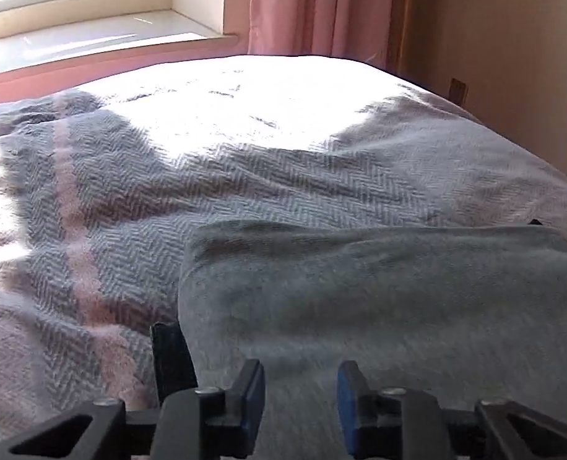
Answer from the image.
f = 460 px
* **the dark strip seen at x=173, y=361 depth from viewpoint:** 259 mm.
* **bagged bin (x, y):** Not in the image.
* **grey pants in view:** True.
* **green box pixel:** Green box not found.
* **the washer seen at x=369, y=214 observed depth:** Not visible.
